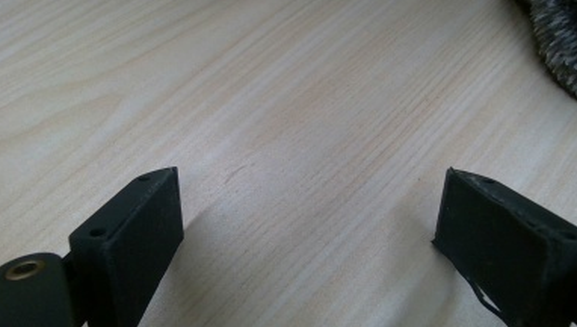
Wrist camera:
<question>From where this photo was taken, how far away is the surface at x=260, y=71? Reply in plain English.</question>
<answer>It's 14 centimeters away.</answer>
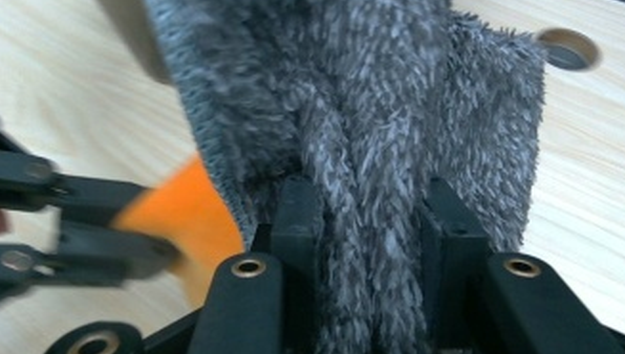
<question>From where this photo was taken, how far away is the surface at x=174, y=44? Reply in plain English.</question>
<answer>It's 8 centimeters away.</answer>
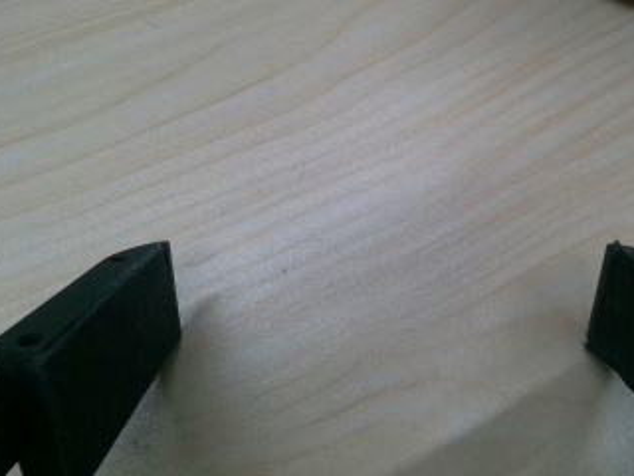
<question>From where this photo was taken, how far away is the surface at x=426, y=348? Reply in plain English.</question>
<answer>It's 10 centimeters away.</answer>
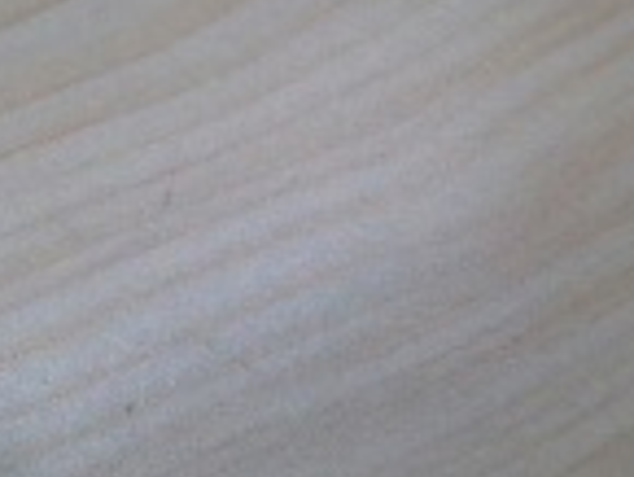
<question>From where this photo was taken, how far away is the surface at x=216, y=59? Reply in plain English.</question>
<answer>It's 13 centimeters away.</answer>
